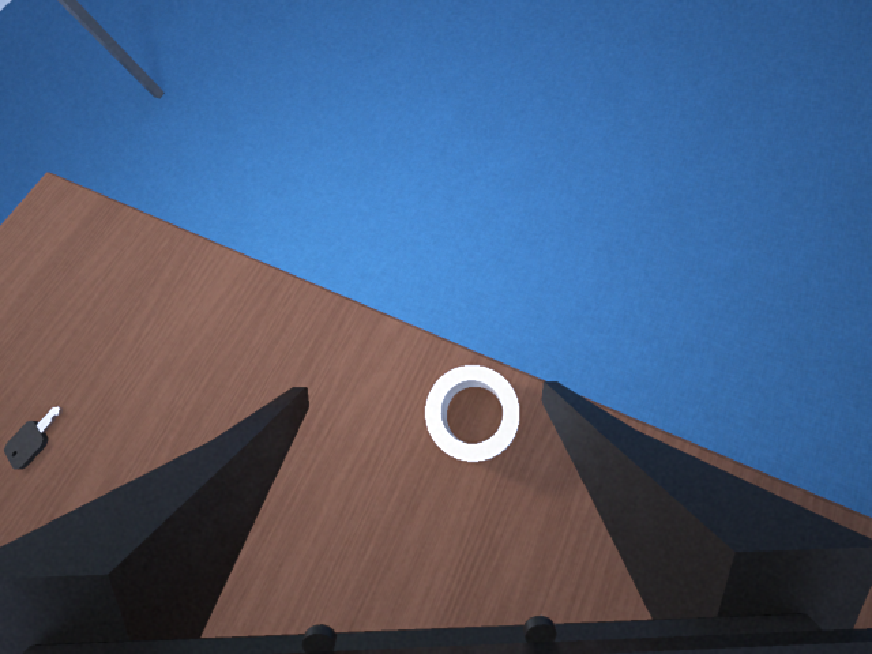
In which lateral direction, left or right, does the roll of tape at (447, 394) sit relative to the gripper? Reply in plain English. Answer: Relative to the end effector, the roll of tape falls on the right.
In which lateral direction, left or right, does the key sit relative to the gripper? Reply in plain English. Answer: Relative to the end effector, the key falls on the left.
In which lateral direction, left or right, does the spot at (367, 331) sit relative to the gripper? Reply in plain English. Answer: Relative to the end effector, the spot at (367, 331) falls on the left.
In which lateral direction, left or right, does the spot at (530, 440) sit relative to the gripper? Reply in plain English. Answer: Relative to the end effector, the spot at (530, 440) falls on the right.
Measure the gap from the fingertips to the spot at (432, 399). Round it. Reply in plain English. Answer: Distance from the claw tips to the spot at (432, 399) is estimated at 0.03 m.
